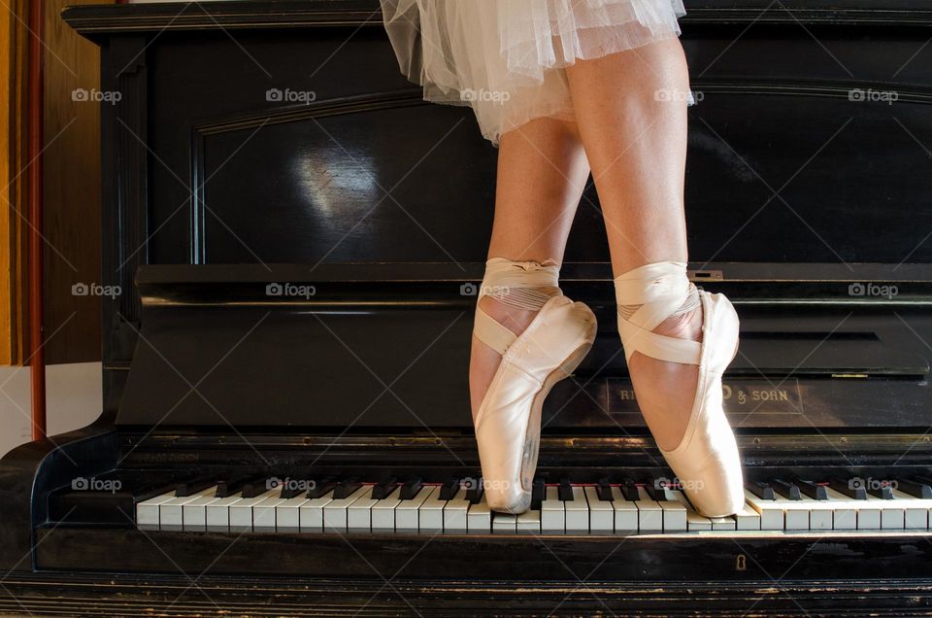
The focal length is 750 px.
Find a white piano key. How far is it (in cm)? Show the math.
Location: (176, 511)
Edges: (158, 524), (215, 487)
Apparent size = √((215 − 158)² + (524 − 487)²) = 68 px
Real size ≈ 6.8 cm
Depth = focal length × real size ÷ apparent size = 750 × 6.8 ÷ 68 = 75.0 cm
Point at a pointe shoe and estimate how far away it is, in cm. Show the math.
Location: (713, 358)
Edges: (658, 262), (726, 515)
Apparent size = √((726 − 658)² + (515 − 262)²) = 262 px
Real size ≈ 24.1 cm
Depth = focal length × real size ÷ apparent size = 750 × 24.1 ÷ 262 = 69.0 cm
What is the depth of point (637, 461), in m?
0.89
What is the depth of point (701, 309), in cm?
69.5
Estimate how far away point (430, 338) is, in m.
0.98
